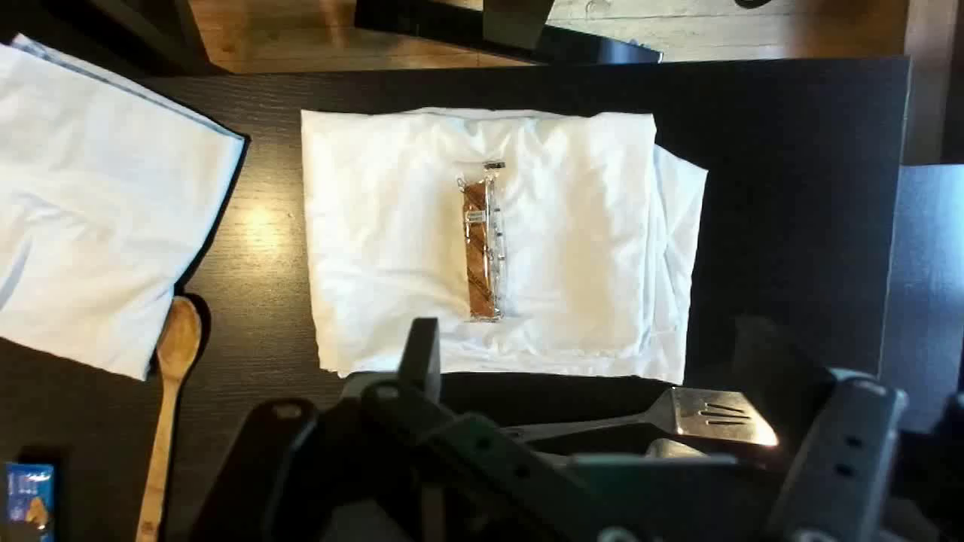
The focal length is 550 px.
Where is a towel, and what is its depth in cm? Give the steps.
Location: (118, 162)
Edge pixels: (20, 343), (129, 81)
Apparent size = √((129 − 20)² + (343 − 81)²) = 284 px
Physical size ≈ 28.4 cm
Distance = focal length × physical size / apparent size = 550 × 28.4 / 284 = 55.0 cm
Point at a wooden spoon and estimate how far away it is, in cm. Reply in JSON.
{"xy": [178, 343], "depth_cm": 56.5}
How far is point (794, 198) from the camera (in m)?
0.551
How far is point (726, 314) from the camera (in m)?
0.571
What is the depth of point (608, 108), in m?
0.534
